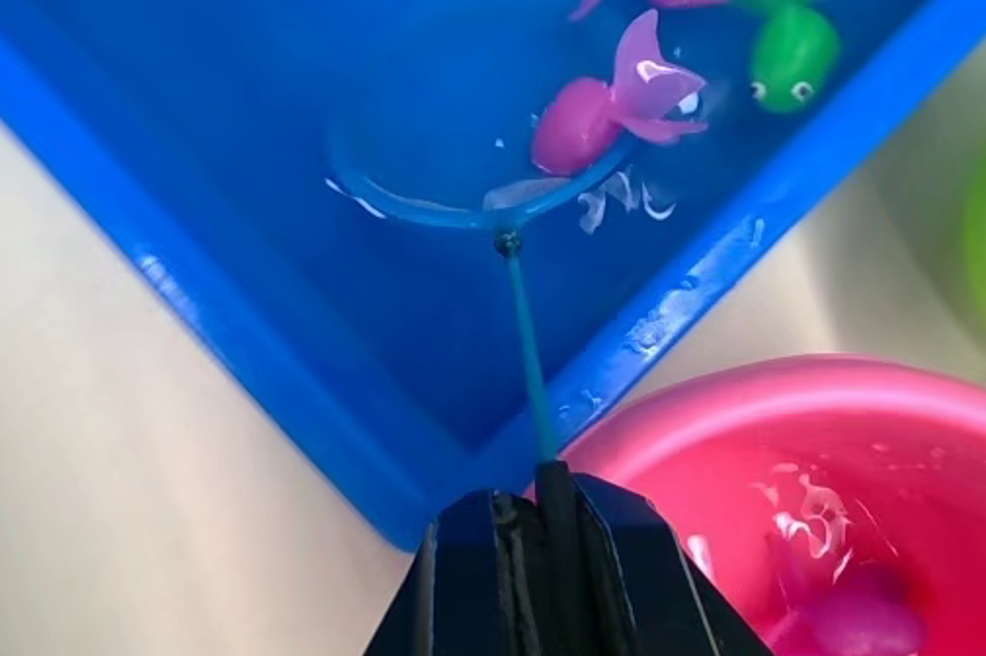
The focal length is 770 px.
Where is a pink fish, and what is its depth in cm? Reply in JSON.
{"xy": [619, 104], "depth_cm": 16.9}
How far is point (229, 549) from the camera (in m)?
0.200
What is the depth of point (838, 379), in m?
0.114
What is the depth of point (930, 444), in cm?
12.5
